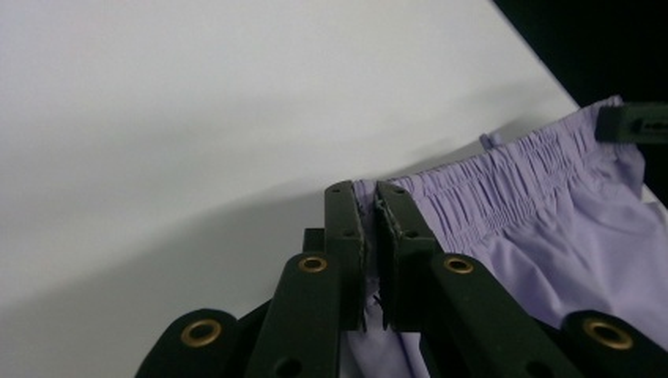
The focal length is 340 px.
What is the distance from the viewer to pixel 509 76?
0.316 metres

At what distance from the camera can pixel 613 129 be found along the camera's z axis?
22.2cm

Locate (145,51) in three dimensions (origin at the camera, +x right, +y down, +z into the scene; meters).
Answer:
(-0.080, -0.058, 0.143)

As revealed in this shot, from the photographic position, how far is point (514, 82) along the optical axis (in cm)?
31.4

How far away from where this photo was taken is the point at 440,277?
2.61 inches

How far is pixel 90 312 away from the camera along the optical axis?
95mm

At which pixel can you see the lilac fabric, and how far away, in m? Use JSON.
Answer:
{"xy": [512, 189], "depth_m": 0.205}

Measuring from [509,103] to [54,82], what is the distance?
0.992ft

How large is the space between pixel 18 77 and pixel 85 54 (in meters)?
0.024

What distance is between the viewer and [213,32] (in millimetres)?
167

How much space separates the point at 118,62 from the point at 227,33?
0.055 metres

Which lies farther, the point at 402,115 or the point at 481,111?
the point at 481,111

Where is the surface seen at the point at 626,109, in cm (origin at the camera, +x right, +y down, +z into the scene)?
(18.7, -5.1, 21.7)

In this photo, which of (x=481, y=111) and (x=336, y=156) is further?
(x=481, y=111)

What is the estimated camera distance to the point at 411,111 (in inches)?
8.46

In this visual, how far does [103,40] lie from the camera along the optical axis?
0.447ft

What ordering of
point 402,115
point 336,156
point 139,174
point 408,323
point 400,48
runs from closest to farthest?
point 408,323, point 139,174, point 336,156, point 402,115, point 400,48

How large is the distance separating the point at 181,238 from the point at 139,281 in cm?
1.8
